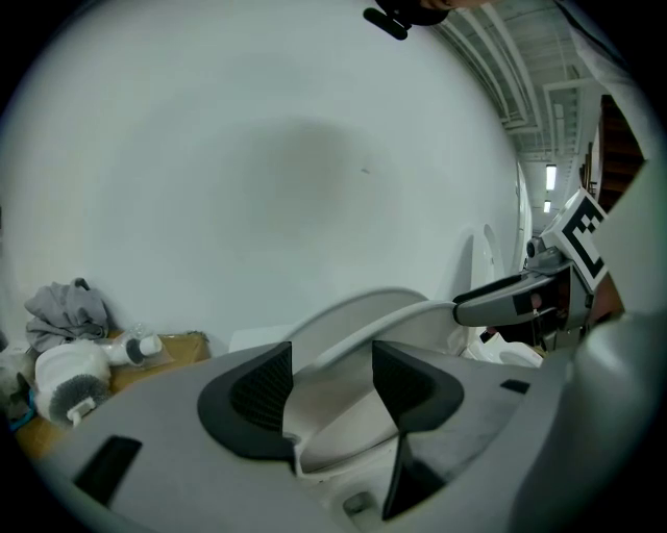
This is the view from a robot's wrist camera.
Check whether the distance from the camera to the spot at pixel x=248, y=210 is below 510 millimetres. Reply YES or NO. YES
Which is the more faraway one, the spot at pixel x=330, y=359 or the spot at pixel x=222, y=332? spot at pixel x=222, y=332
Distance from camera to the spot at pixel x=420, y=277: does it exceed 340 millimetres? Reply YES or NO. YES
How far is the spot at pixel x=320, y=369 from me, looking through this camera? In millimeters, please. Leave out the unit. 101
